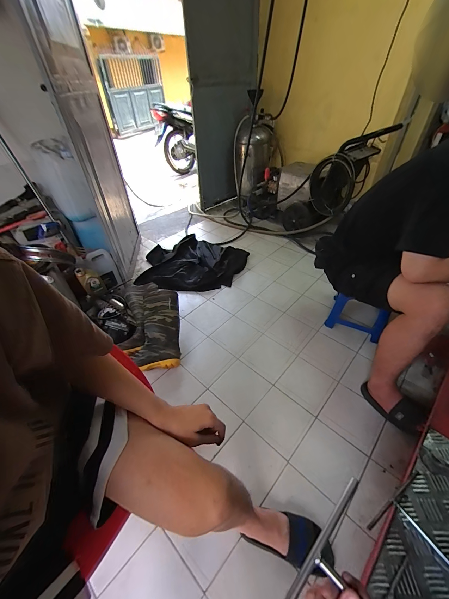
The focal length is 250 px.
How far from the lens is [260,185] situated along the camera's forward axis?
208.0 centimetres

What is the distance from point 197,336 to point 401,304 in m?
0.85

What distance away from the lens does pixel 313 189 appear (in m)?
1.83

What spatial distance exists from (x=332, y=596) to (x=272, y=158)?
271.0 centimetres

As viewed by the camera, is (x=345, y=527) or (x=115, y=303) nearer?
(x=345, y=527)

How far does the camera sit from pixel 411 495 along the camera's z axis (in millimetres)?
518

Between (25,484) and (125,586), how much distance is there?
63.3 centimetres

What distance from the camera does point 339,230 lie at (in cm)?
103.1

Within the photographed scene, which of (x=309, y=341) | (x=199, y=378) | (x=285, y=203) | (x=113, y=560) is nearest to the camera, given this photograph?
(x=113, y=560)

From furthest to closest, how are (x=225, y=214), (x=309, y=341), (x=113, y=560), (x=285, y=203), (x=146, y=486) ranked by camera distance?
(x=225, y=214)
(x=285, y=203)
(x=309, y=341)
(x=113, y=560)
(x=146, y=486)

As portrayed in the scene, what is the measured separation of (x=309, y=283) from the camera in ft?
5.05

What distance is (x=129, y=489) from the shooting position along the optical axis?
1.244ft

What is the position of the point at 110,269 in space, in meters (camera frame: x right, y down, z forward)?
(-0.636, -0.167, 1.382)

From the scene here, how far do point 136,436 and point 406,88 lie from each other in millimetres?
2370

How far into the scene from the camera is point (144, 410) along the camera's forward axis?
45.9cm

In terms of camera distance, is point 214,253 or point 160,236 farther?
point 160,236

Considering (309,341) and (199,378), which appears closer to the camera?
(199,378)

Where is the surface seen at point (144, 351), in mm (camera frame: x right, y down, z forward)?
(-349, 229, 1081)

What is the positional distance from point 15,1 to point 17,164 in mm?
698

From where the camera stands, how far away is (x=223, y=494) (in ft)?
1.24

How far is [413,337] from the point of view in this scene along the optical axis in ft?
2.45

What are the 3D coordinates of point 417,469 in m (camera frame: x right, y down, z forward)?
(0.429, 0.376, 0.549)

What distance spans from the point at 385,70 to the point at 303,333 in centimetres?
172.8
